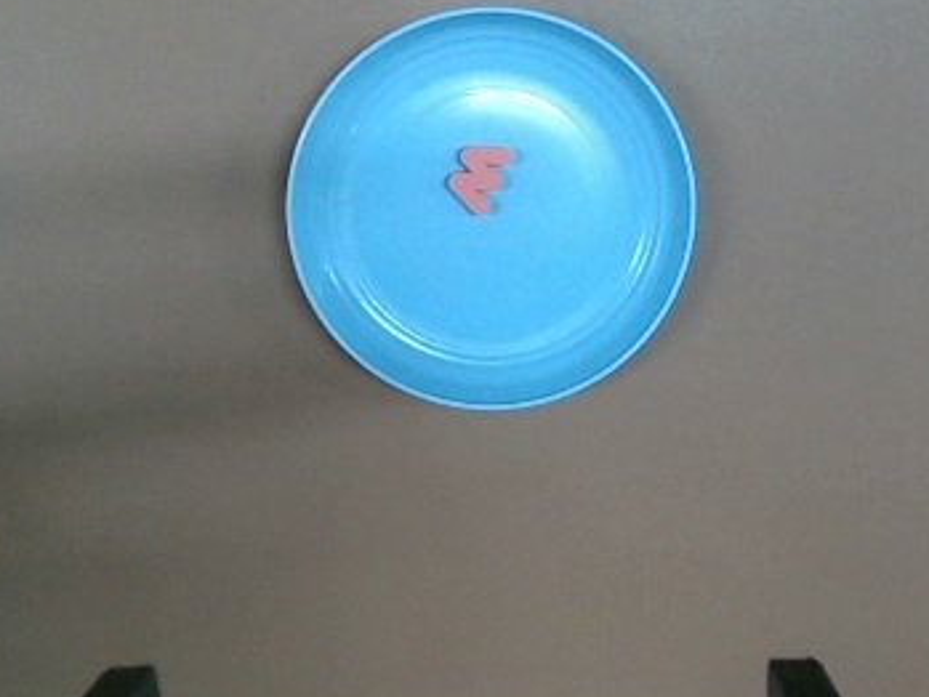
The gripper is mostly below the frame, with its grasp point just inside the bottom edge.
From the wrist camera, does the blue plate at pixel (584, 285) show up left or right of the gripper?
Right
How far ahead of the fingertips is the blue plate, measured along the gripper's pointing direction?
37 cm
